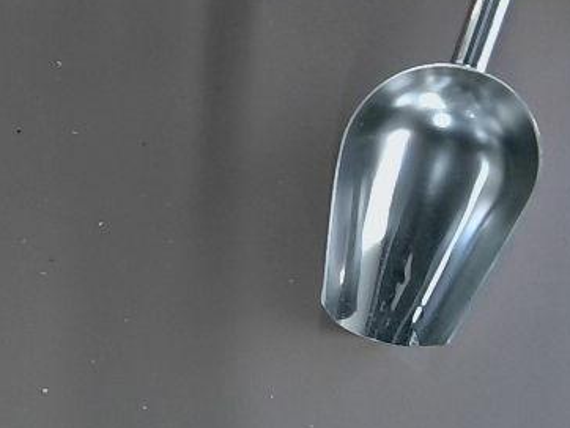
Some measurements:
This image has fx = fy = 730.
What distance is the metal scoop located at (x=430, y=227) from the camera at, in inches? 14.6 inches
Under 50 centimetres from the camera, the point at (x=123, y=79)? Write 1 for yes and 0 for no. 1
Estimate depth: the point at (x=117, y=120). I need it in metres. 0.404 metres
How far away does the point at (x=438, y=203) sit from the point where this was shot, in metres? 0.370 metres
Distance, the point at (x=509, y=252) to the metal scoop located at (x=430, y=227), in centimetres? 5.5 centimetres
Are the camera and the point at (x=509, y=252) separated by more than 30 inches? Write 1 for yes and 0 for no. 0
